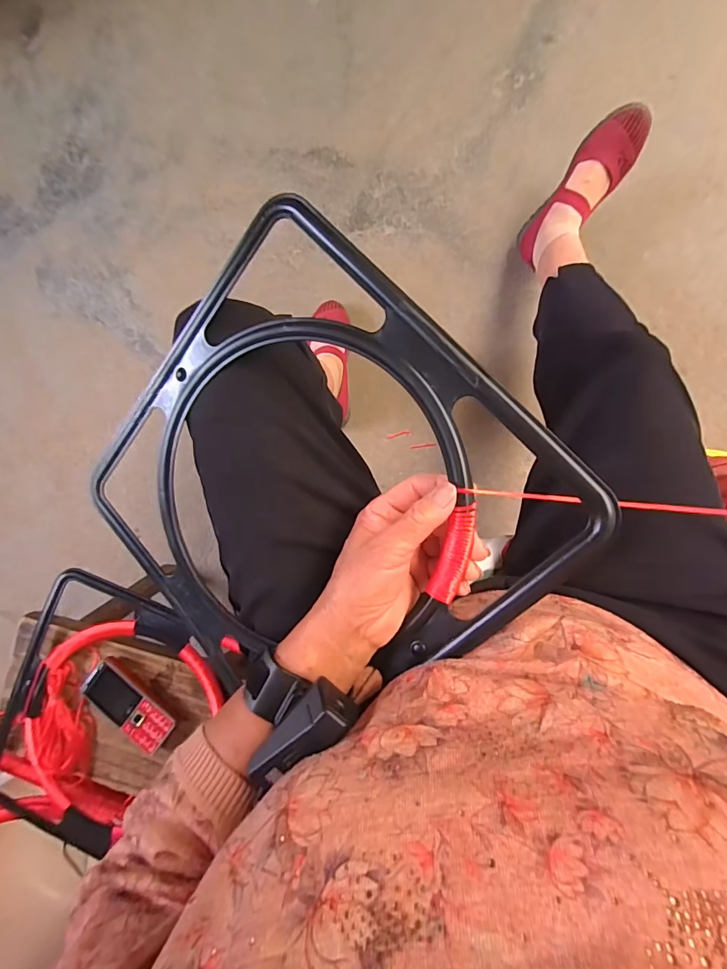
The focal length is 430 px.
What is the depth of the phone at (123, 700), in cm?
55.5
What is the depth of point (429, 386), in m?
0.320
